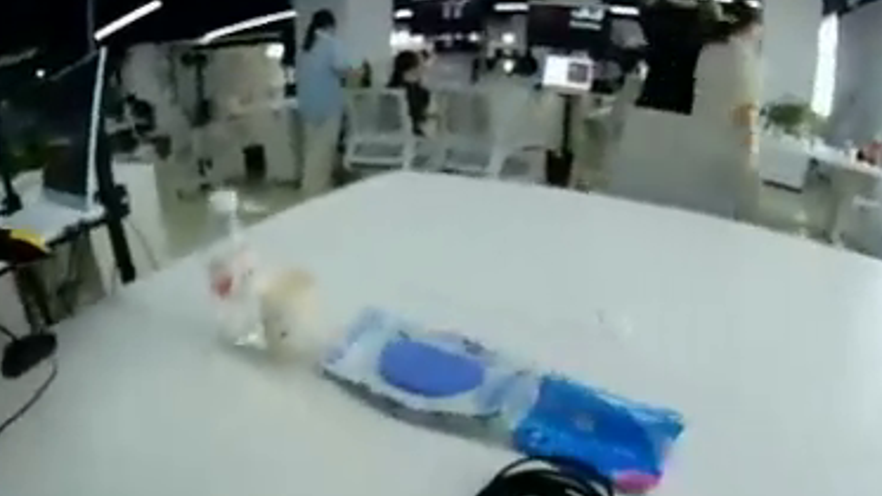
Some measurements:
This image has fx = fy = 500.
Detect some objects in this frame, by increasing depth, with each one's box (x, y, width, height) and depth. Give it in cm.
- blue plastic packet: [511, 373, 172, 121]; 38.8 cm
- blue white wipes pack: [324, 309, 359, 182]; 47.1 cm
- beige round object: [260, 269, 59, 90]; 48.5 cm
- clear plastic bottle: [206, 189, 59, 158]; 49.7 cm
- green potted plant: [761, 99, 67, 40]; 269.9 cm
- computer monitor: [525, 0, 87, 57]; 302.4 cm
- white office chair: [343, 90, 76, 82]; 305.0 cm
- computer monitor: [541, 54, 55, 40]; 315.8 cm
- white office chair: [440, 90, 61, 87]; 343.0 cm

